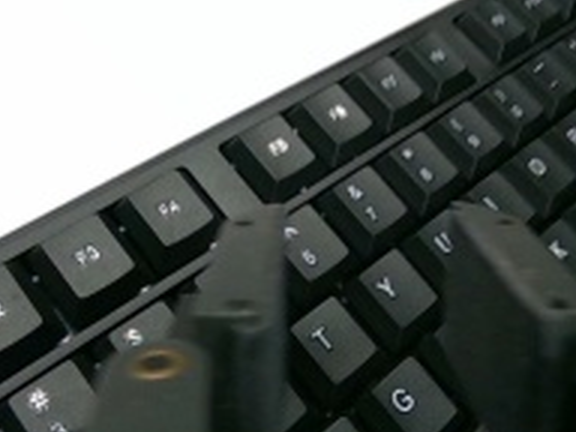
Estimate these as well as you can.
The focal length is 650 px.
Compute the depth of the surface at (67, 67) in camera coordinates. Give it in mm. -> Around 173mm
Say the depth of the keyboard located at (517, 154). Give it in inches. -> Around 6.6in
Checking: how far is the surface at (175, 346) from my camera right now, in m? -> Around 0.072m
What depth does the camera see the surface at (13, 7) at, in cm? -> Around 17.9cm
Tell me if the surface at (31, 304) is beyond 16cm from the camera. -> Nope
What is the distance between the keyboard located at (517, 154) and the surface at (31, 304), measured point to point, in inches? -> Around 4.8in
